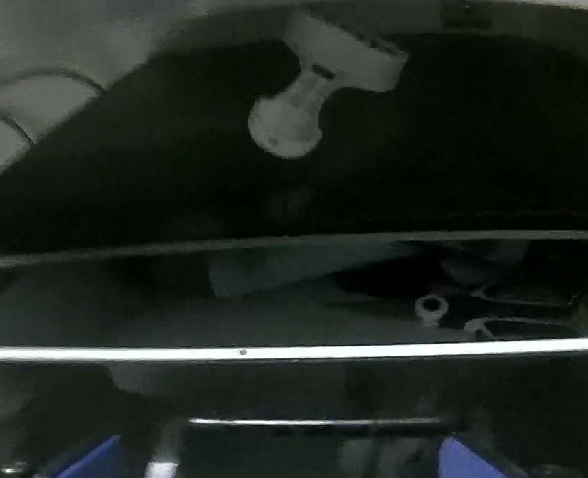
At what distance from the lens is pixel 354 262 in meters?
0.359

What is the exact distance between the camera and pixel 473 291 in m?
0.340

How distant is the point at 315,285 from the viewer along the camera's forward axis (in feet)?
1.180

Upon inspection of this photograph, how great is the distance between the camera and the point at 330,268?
359mm

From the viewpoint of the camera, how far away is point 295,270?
35.8cm

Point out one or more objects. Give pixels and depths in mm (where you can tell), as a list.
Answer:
- white knob (308,102): 328 mm
- drawer (330,348)

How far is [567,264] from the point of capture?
0.333m
